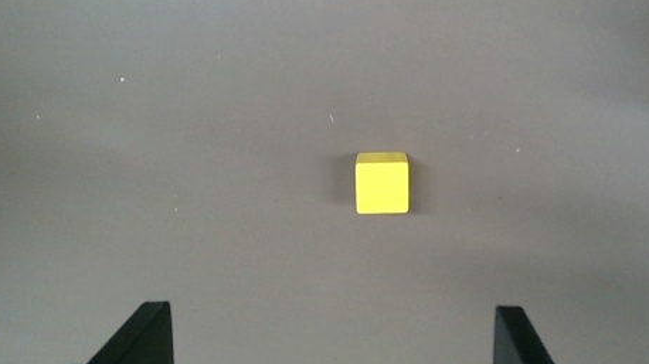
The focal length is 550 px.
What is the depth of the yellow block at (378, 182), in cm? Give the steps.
Real size ≈ 5.0 cm
Edges: (356, 182), (408, 182)
Size in pixels = 408 - 356 = 52 px
Distance from the camera = focal length × real size / size in pixels = 550 × 5.0 / 52 = 52.9 cm
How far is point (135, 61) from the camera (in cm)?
56.1
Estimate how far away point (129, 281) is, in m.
0.599
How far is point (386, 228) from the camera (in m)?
0.575
